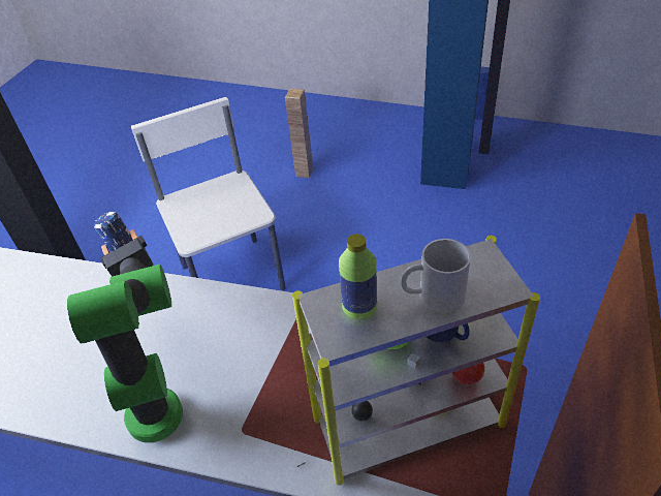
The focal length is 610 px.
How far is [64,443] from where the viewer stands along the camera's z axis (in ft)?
4.713

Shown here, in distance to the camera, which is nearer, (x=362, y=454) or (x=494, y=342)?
(x=494, y=342)

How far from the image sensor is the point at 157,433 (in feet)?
4.583

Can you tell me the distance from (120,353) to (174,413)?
0.845 feet

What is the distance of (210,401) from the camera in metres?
1.484

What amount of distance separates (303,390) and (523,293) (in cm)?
63.2

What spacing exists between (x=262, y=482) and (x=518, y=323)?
1.729m

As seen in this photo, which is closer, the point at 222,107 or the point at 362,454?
the point at 362,454

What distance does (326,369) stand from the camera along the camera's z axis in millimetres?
1006

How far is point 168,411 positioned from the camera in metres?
1.432

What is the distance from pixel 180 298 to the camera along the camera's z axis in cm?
172.4

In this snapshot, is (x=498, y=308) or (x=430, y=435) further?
(x=430, y=435)

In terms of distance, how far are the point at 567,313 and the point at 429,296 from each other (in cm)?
195.0

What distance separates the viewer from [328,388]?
1.045m

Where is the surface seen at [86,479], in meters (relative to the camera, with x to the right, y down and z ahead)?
(-0.937, 0.890, 2.367)

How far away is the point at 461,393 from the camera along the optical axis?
127.1 cm

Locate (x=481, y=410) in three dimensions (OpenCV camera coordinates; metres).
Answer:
(0.345, 0.371, 1.397)
